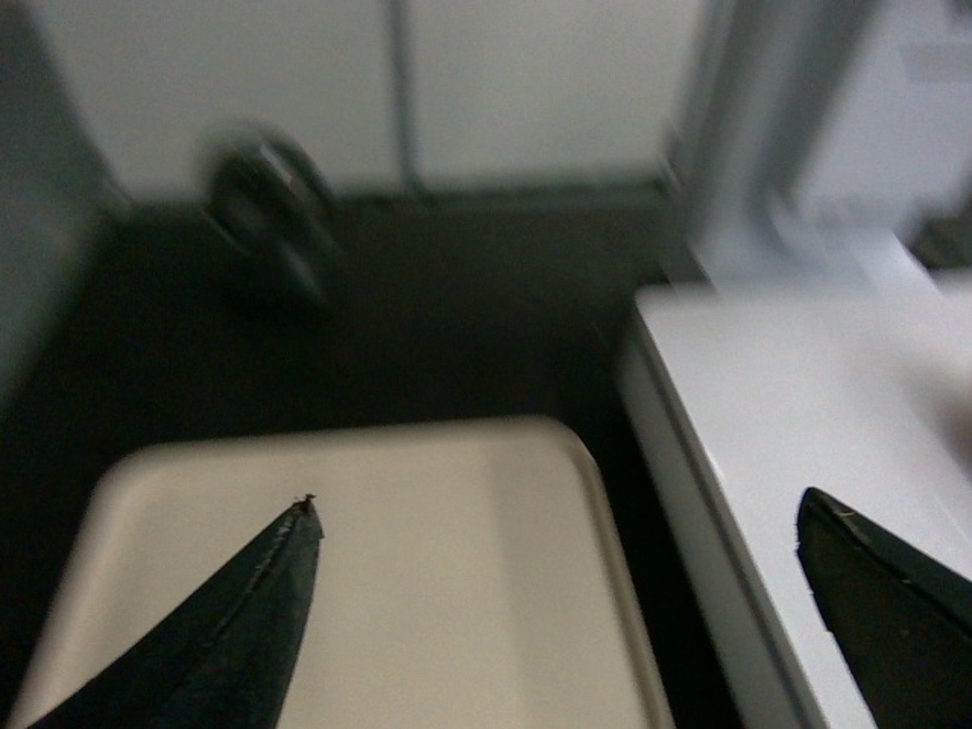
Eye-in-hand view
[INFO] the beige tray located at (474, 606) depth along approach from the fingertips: 15.1 cm
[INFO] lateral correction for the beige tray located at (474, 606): Left
